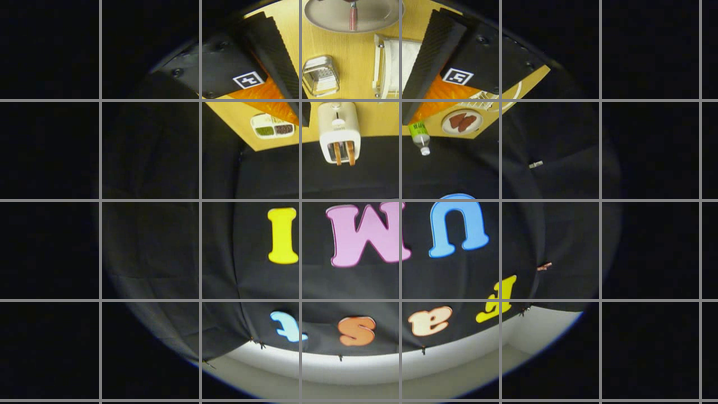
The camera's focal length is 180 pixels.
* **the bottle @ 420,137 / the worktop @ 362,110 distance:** 229 millimetres
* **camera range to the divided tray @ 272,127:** 576 millimetres
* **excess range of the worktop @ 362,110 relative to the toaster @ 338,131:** 108 millimetres
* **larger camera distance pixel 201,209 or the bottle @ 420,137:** pixel 201,209
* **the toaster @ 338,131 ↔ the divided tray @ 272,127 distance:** 278 millimetres
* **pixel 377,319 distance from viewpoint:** 675 millimetres
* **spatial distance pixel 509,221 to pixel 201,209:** 1565 millimetres
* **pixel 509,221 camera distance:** 717 millimetres
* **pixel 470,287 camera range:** 665 millimetres
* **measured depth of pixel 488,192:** 765 millimetres
